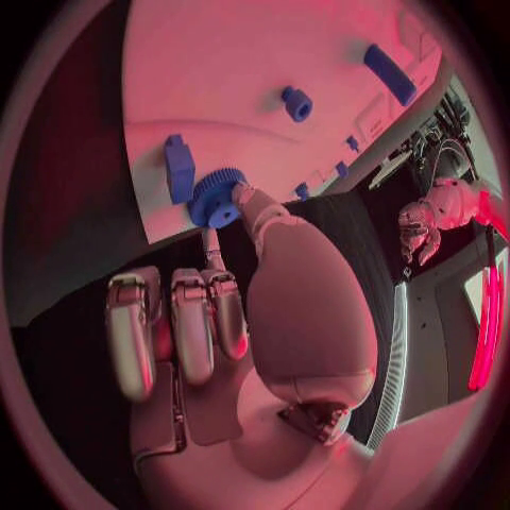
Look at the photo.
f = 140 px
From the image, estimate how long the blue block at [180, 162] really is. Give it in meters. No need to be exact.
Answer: 0.03 m
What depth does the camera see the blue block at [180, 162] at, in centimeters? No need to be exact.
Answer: 6 cm
